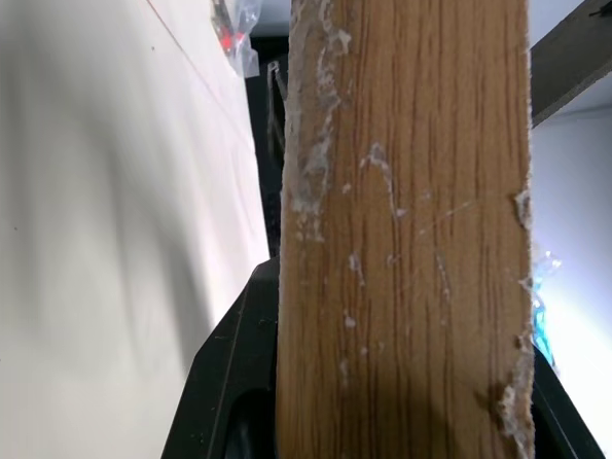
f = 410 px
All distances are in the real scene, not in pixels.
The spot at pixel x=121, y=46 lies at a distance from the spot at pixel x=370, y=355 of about 27.5 centimeters.
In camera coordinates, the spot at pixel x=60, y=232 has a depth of 16.9 centimeters.
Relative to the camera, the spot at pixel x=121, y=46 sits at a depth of 26.1 centimeters.
